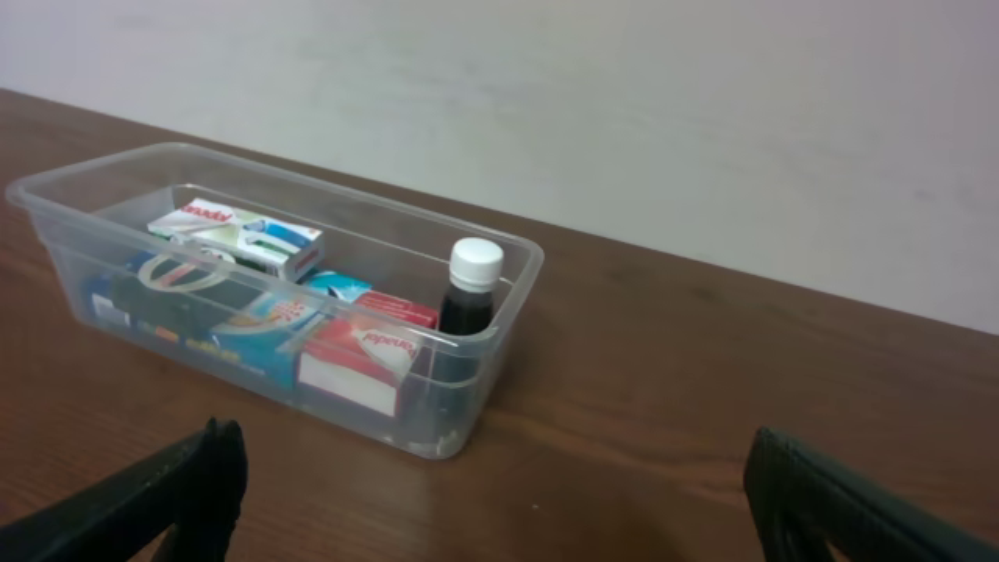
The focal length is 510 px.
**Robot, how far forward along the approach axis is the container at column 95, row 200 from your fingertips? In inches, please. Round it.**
Still 11 in.

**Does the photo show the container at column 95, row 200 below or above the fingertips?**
The container at column 95, row 200 appears above the fingertips in the photo.

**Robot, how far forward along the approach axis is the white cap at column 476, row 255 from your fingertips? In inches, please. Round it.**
Still 7 in.

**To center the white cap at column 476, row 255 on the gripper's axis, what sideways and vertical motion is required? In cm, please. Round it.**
Shift 1 cm to the left and 3 cm down.

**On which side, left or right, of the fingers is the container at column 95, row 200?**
Left, judging by the image.

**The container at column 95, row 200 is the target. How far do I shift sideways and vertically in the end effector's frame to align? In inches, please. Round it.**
To line the gripper up with the container at column 95, row 200 in its own frame, it should move 11 in to the left and 1 in down.

